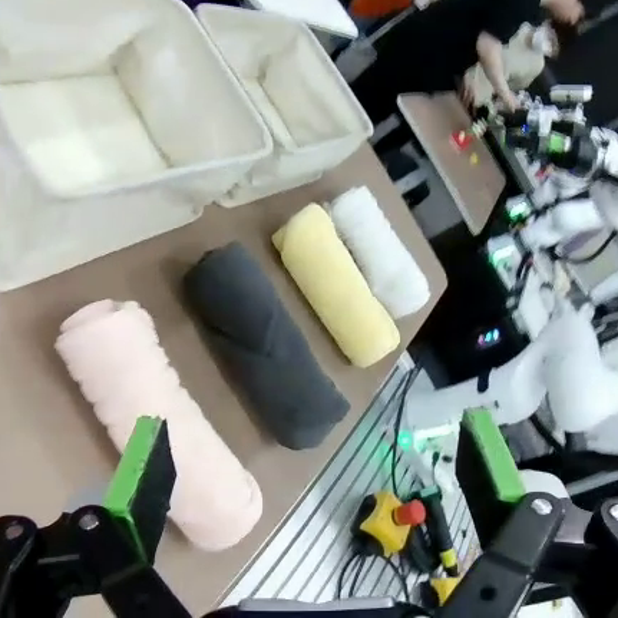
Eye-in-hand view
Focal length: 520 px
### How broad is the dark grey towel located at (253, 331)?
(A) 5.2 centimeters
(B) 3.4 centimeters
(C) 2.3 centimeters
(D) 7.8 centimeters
(D) 7.8 centimeters

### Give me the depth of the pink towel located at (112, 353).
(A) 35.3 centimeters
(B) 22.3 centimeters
(A) 35.3 centimeters

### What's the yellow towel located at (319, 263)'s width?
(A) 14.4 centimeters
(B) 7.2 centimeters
(B) 7.2 centimeters

